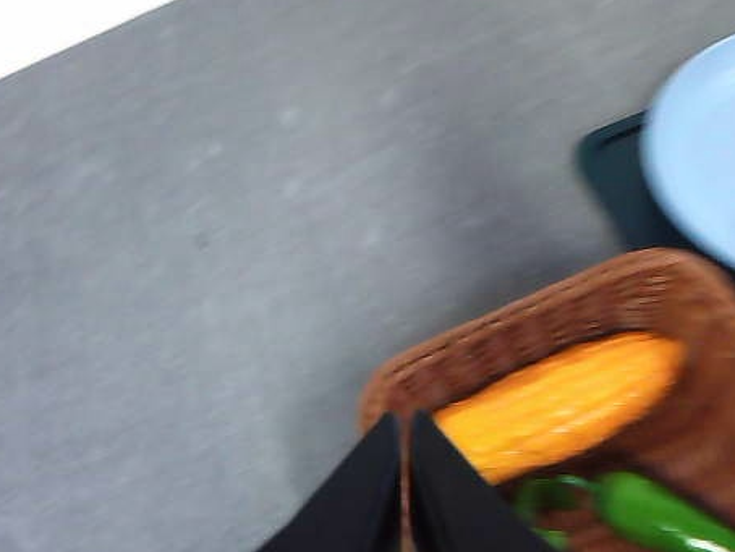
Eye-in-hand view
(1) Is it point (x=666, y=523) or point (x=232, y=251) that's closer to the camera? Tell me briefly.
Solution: The nearer one is point (x=666, y=523).
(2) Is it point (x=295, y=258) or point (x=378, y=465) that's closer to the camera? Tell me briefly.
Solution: The nearer one is point (x=378, y=465).
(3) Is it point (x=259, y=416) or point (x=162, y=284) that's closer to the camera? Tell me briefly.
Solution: The nearer one is point (x=259, y=416).
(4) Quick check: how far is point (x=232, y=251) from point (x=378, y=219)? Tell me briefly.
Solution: Straight line: 11.0 cm.
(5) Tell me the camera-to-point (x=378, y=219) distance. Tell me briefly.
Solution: Maybe 51.6 cm.
